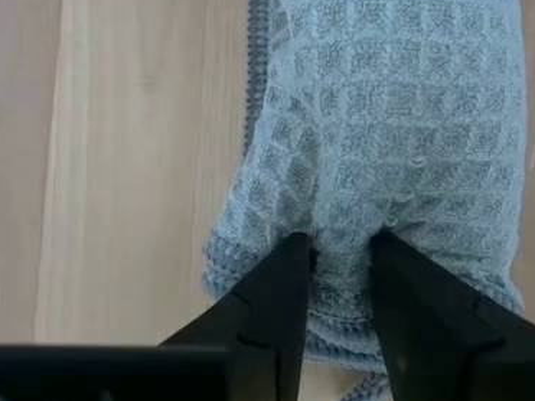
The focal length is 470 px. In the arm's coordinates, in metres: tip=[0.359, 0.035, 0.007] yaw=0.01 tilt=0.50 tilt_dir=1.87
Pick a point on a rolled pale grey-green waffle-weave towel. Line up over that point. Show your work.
Rolled pale grey-green waffle-weave towel: at (388, 101)
Going straight down, the gripper lands at: (341, 259)
Offset right in the picture ≈ 0.011 m
Offset up in the picture ≈ 0.032 m
Picture right, in the arm's axes = (cos(yaw), sin(yaw)) = (cos(0.01), sin(0.01)) = (1.000, 0.010)
Picture up, in the arm's axes = (-sin(yaw), cos(yaw)) = (-0.010, 1.000)
Move = offset right × picture right + offset up × picture up = 0.011 × (1.000, 0.010) + 0.032 × (-0.010, 1.000) = (0.011, 0.032) m
Goal = tip + move = (0.359, 0.035) + (0.011, 0.032) = (0.370, 0.067) m
Length of the move = √(0.011² + 0.032²) = 0.034 m
Lined up already (within 0.02 m)? 0.034 ≥ 0.02, so no
